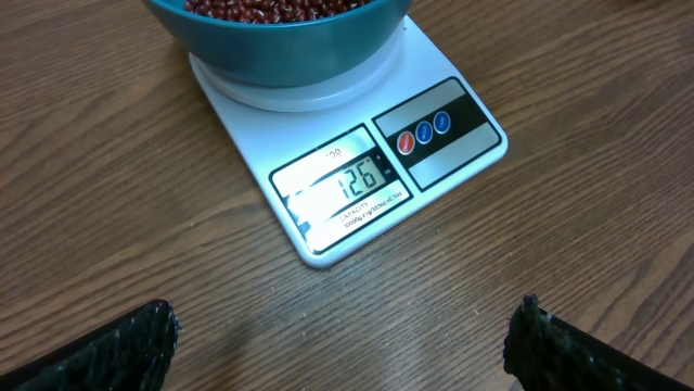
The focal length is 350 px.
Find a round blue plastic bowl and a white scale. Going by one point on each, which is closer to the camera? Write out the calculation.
Round blue plastic bowl: at (293, 54), depth ≈ 16.0 cm
White scale: at (362, 142), depth ≈ 21.5 cm
Depths: 16.0 < 21.5
Closer to the camera: round blue plastic bowl
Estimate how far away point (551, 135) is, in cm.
24.6
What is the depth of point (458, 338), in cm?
19.5
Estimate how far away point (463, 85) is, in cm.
23.3
